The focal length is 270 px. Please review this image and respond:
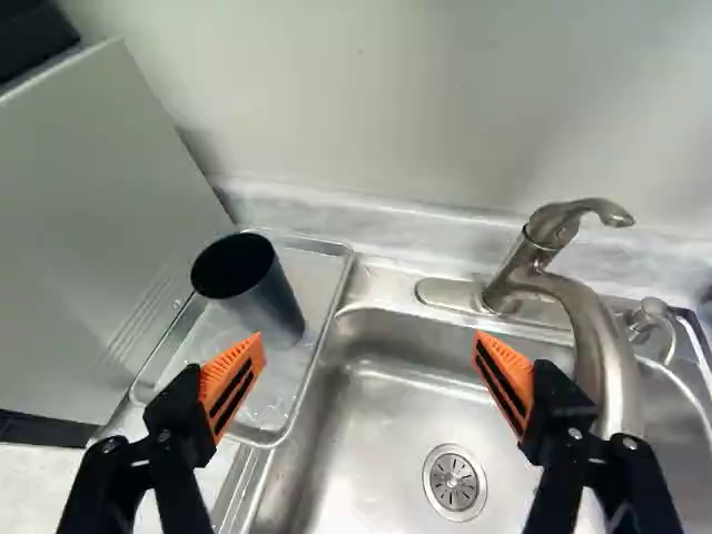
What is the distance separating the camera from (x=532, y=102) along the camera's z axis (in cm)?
29.1

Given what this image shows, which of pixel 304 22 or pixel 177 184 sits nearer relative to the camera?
pixel 304 22

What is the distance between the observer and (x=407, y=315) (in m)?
0.435

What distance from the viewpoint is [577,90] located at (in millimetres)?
272

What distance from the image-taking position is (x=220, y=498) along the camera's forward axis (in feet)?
1.000

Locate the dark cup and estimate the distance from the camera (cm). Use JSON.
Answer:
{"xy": [264, 297], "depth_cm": 28.3}

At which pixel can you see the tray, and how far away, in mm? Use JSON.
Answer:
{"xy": [316, 273], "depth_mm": 473}

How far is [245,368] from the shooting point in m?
0.157

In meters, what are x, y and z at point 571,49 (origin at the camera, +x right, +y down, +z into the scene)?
(0.197, -0.220, 0.247)

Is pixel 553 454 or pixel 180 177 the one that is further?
pixel 180 177

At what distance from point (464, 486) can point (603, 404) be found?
419 millimetres

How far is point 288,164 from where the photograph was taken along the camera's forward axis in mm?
438

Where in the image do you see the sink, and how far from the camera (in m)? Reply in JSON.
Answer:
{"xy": [383, 428], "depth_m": 0.523}

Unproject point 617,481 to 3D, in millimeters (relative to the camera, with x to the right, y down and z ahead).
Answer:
(96, 77, 97)

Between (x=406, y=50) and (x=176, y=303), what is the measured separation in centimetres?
45.2

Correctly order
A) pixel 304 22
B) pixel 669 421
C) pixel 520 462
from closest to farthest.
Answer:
1. pixel 304 22
2. pixel 669 421
3. pixel 520 462

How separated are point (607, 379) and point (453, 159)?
11.94 inches

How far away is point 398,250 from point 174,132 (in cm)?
37.5

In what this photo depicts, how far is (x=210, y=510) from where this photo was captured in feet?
0.981

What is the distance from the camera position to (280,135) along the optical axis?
15.64 inches
